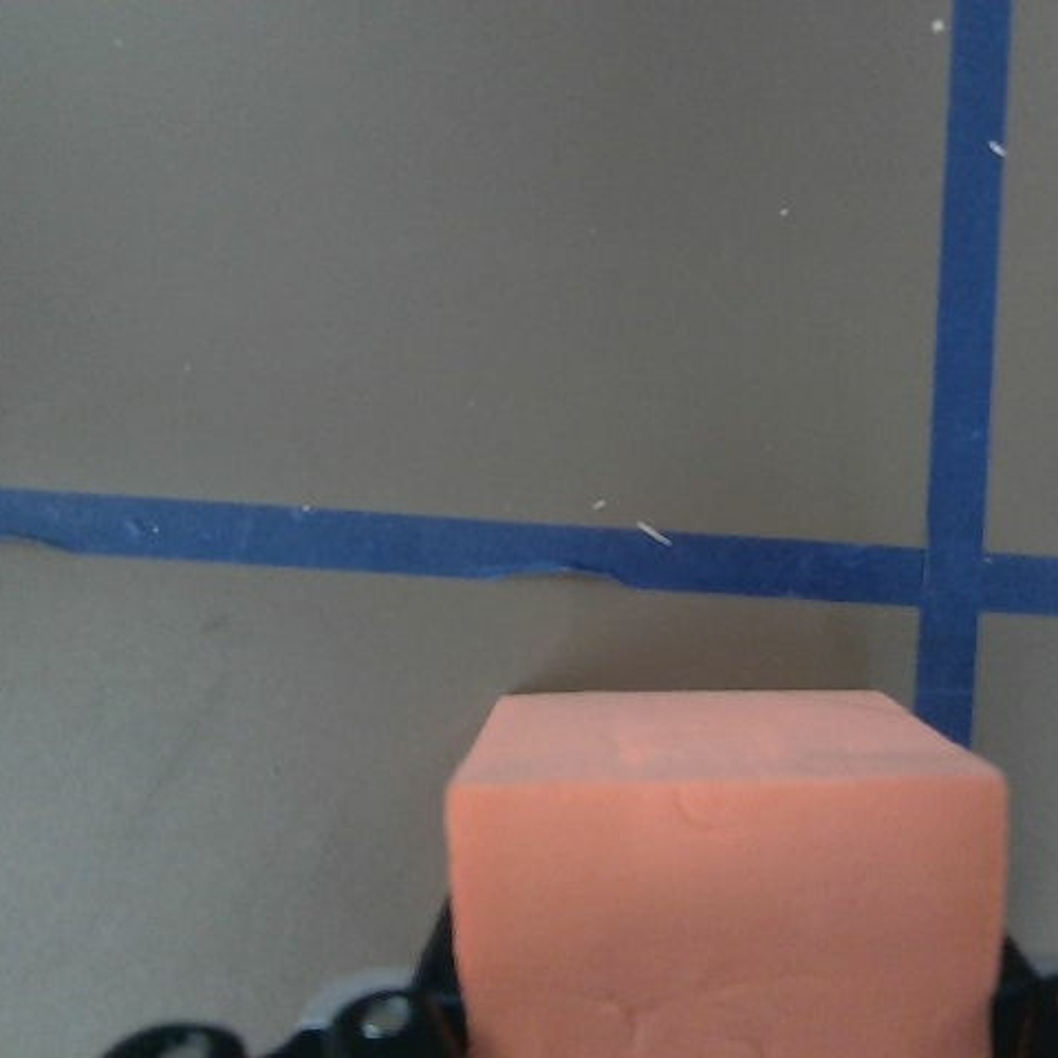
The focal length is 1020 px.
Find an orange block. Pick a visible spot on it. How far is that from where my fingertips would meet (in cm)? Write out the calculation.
Where the fingertips would meet: at (699, 901), depth ≈ 16.0 cm
Orange block: at (743, 871), depth ≈ 11.0 cm
Forward = object depth - fingertip depth = 11.0 - 16.0 = -5.0 cm
Right of the fingertips ≈ 0.1 cm
Down from the fingertips ≈ -2.1 cm
Straight-line distance = √(forward² + right² + down²) = √((-5.0)² + 0.1² + (-2.1)²) = 5.4 cm
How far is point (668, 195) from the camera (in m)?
0.168
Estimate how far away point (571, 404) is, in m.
0.168
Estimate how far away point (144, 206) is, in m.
0.166
